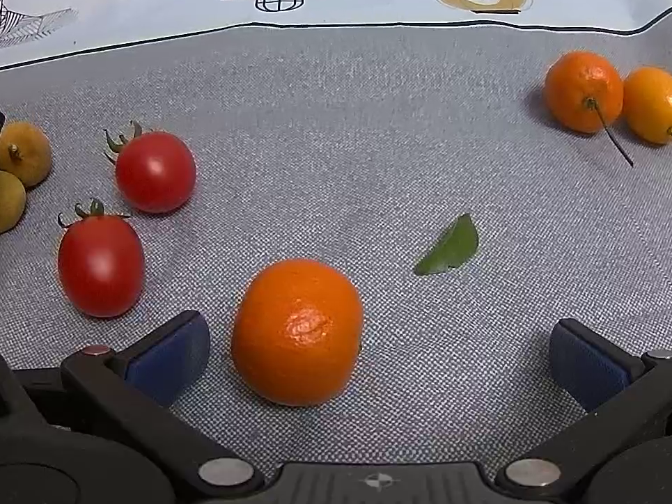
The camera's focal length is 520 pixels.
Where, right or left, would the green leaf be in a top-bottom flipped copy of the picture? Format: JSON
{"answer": "right"}

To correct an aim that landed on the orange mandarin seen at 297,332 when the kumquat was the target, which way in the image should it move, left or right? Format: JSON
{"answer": "right"}

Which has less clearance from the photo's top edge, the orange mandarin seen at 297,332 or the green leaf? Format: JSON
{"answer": "the green leaf"}

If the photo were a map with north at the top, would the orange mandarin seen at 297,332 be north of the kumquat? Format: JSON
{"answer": "no"}

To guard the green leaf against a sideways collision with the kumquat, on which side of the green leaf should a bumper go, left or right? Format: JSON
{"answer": "right"}

